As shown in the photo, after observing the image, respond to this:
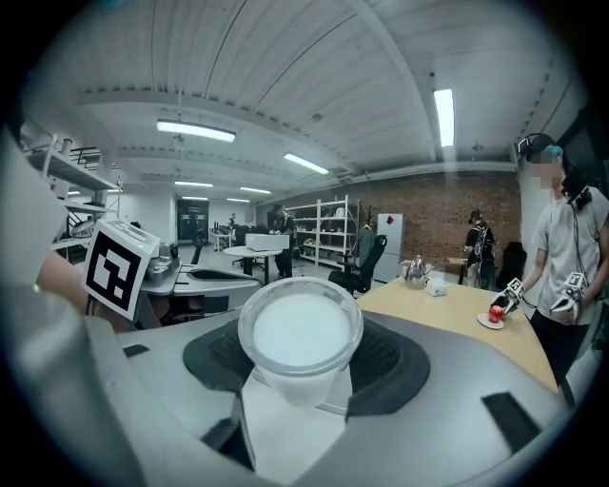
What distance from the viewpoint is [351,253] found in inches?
142.58

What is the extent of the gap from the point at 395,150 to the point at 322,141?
156.6cm

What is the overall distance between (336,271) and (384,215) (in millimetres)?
1642

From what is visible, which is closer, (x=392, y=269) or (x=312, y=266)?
(x=392, y=269)

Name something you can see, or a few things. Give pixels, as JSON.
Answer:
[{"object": "cup", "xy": [299, 336]}]

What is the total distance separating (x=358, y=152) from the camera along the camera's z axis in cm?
279.0

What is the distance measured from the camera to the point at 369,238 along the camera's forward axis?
3.03 m

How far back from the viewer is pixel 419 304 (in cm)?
63.4

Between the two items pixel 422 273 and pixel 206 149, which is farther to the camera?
pixel 206 149

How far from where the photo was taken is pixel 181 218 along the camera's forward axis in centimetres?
539.4

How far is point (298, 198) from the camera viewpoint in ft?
18.74

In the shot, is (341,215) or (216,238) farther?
(216,238)

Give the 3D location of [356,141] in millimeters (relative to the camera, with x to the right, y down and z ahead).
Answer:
(1001, -1886, 2365)

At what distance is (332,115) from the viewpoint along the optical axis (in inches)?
68.50

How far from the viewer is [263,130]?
6.395ft

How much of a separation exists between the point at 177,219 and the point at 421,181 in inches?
348.88

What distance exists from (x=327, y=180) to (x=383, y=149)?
1801 millimetres

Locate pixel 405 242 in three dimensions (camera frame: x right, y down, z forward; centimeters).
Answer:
(234.1, 6.5, 291.7)
